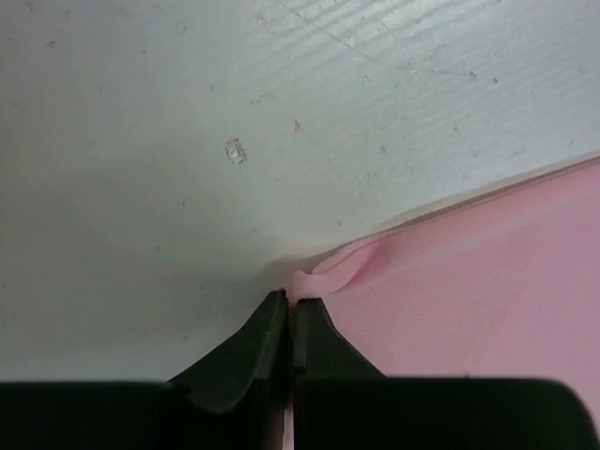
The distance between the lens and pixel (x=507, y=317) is 16.2 centimeters.
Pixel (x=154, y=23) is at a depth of 11.4 centimeters.
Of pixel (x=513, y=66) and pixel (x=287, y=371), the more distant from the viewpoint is pixel (x=513, y=66).
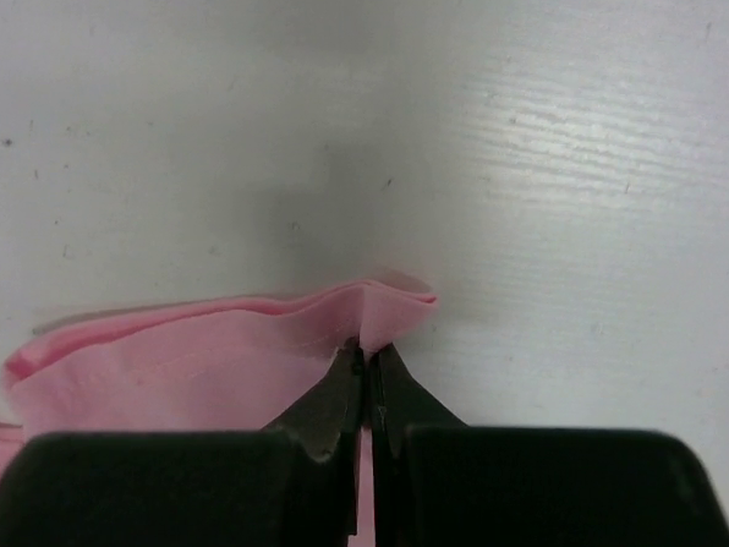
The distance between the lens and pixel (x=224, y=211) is 13.7 centimeters.
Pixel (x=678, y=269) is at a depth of 13.1 centimeters.
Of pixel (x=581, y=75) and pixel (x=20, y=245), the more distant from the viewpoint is pixel (x=20, y=245).
